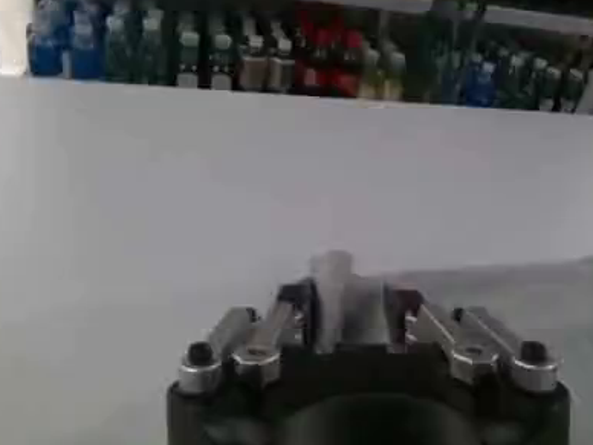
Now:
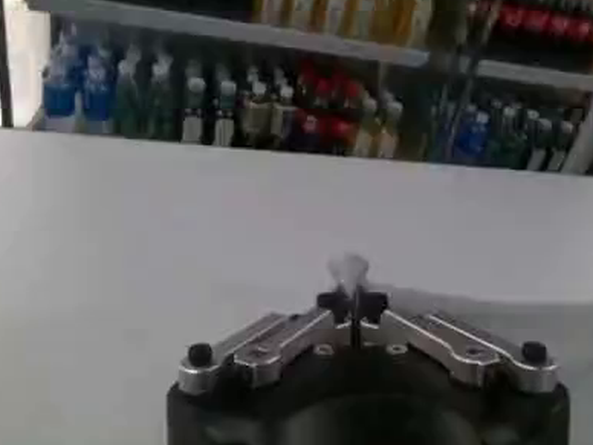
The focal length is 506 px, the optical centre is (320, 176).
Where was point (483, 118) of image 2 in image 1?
[489, 68]
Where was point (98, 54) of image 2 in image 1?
[84, 8]
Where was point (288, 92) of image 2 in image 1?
[286, 45]
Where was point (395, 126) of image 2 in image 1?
[398, 77]
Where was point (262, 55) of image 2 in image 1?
[257, 6]
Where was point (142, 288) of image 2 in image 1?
[135, 250]
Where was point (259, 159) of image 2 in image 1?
[260, 107]
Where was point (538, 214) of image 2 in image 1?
[565, 160]
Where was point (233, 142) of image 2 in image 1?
hidden
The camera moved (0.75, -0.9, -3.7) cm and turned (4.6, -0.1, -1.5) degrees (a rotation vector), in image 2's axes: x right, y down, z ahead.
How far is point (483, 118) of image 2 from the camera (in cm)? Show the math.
Same point in image 1: (489, 68)
Lens distortion: small
Corrected for the turn = (489, 68) rotated by (-4.6, 0.1, 1.5) degrees = (490, 114)
Shift in x = 490 - 483 = 7 px, too small to triangulate
Estimated depth ≈ 138.4 cm
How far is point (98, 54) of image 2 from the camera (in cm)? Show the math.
Same point in image 1: (84, 8)
Lens distortion: small
Corrected for the turn = (84, 8) rotated by (-4.6, 0.1, 1.5) degrees = (94, 46)
Shift in y = 46 - 54 = -8 px, too small to triangulate
Estimated depth ≈ 117.3 cm
